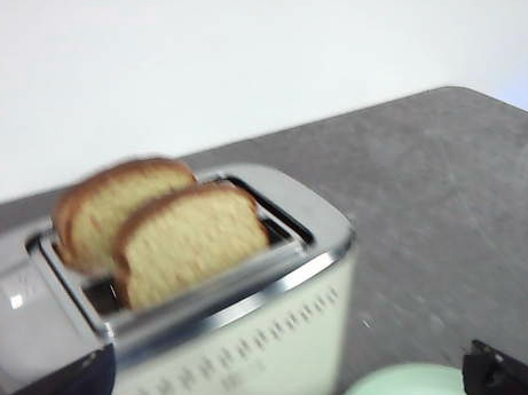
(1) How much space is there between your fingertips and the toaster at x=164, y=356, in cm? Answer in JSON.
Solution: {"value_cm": 17.4}
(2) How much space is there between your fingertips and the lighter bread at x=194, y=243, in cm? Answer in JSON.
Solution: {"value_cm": 20.5}
